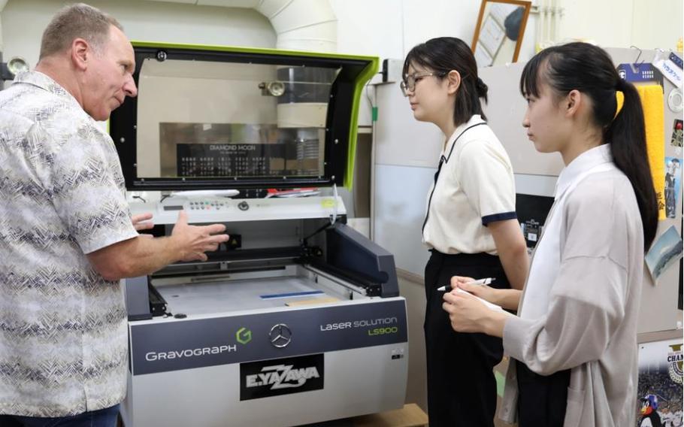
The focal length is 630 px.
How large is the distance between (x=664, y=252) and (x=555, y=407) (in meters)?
1.09

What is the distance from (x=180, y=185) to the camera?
7.01ft

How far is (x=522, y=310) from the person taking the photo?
1212mm

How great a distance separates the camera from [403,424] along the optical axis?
2.10 metres

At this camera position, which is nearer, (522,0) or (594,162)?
(594,162)

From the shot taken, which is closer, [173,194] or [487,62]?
[173,194]

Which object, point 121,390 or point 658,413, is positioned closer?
point 121,390

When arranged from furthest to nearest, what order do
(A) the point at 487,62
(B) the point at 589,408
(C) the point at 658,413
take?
(A) the point at 487,62 > (C) the point at 658,413 > (B) the point at 589,408

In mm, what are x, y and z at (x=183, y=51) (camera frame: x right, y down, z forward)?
(-489, -501, 1946)

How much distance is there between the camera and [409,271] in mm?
2611

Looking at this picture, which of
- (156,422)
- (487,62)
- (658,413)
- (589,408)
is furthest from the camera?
(487,62)

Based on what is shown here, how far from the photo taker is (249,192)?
231 centimetres

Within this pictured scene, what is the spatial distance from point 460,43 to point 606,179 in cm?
84

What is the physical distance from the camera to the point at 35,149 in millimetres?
1172

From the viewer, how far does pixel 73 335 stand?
123 cm

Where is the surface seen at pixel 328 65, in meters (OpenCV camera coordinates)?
(-0.05, -0.51, 2.17)

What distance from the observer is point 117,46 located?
51.9 inches

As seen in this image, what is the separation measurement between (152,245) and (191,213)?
836 mm

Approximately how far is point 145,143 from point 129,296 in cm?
58

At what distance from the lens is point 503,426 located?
2.19 meters

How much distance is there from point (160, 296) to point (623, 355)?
4.27 ft

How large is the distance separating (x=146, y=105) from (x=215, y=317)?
30.1 inches

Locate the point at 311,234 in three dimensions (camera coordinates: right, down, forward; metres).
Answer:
(-0.12, 0.08, 2.45)
